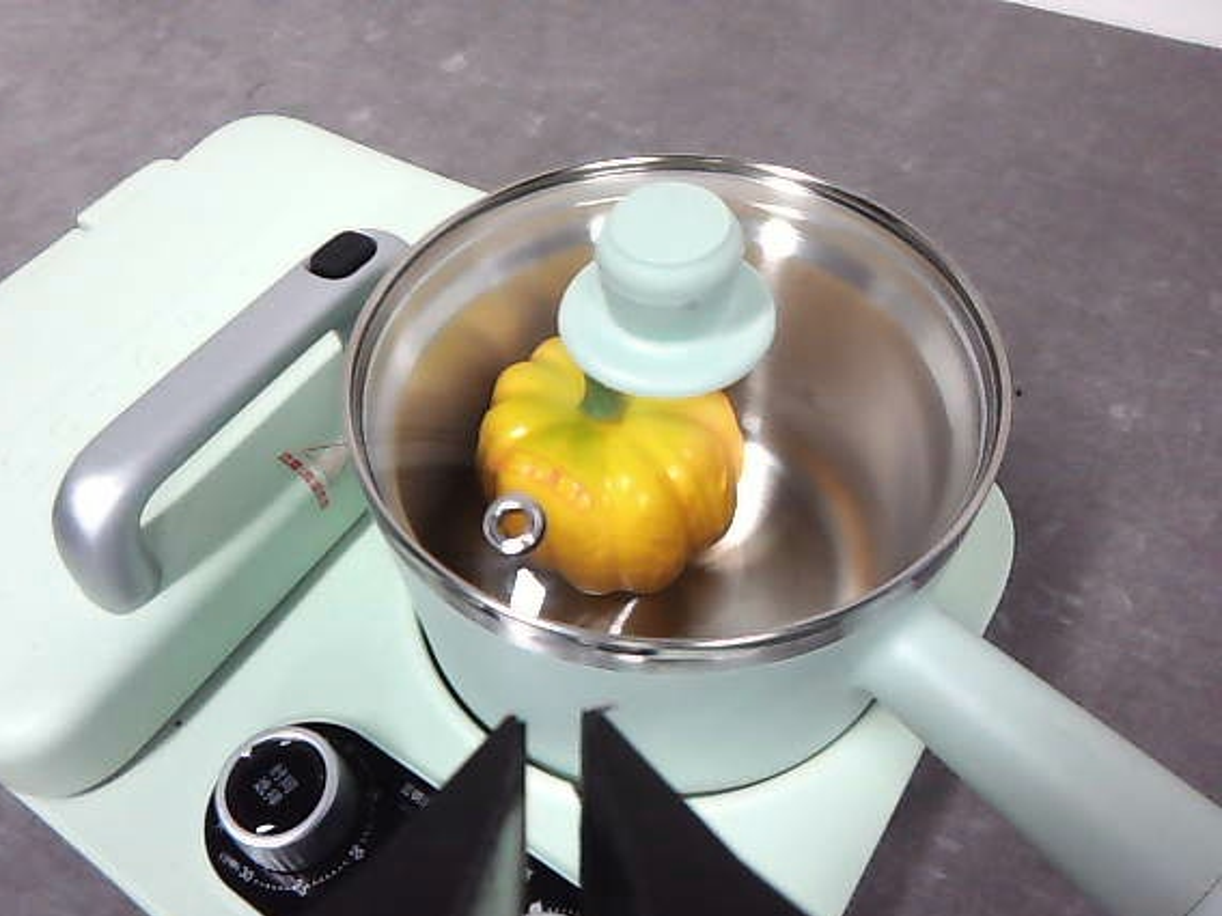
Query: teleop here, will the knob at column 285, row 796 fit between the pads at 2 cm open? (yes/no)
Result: No.
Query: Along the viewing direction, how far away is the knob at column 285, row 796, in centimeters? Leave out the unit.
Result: 25.3
